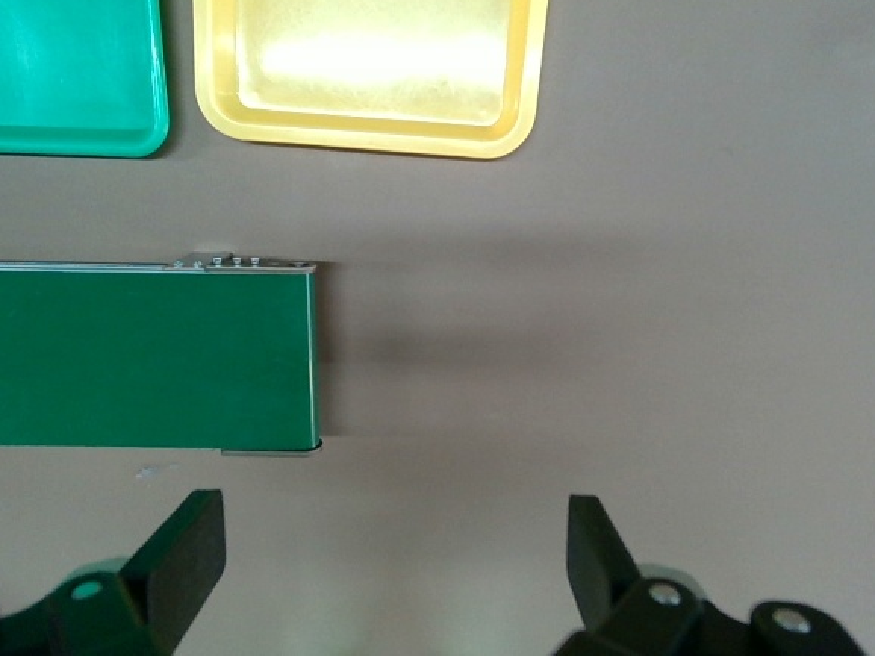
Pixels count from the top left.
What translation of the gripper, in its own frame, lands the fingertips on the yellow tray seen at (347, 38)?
6.0 cm to the left, 22.8 cm up, 33.1 cm forward

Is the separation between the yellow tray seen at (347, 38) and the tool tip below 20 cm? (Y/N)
N

